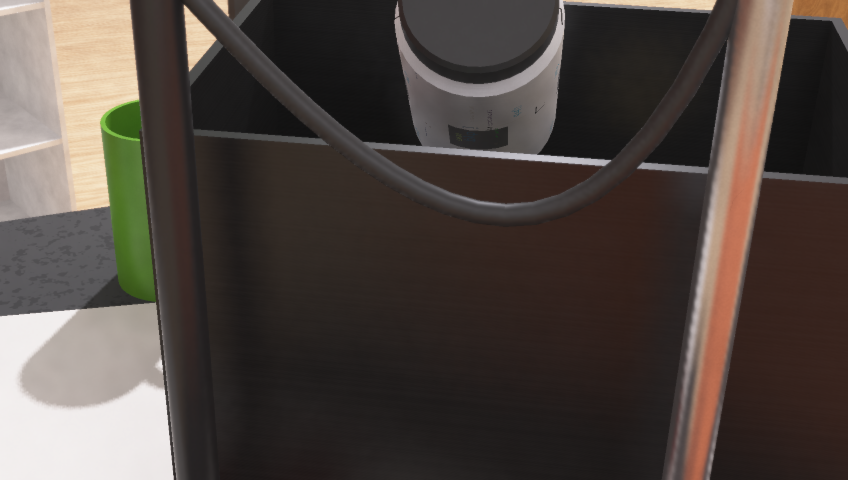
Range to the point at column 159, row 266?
Approximately 44.5 centimeters.
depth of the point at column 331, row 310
Approximately 49.8 centimeters.
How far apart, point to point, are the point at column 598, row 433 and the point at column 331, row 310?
Approximately 12.4 centimeters.
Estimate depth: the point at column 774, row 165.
Approximately 64.9 centimeters.
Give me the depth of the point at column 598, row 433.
Approximately 51.0 centimeters.
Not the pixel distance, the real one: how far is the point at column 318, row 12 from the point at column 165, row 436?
Approximately 24.3 centimeters.
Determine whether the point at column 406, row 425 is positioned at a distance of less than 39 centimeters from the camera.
No.
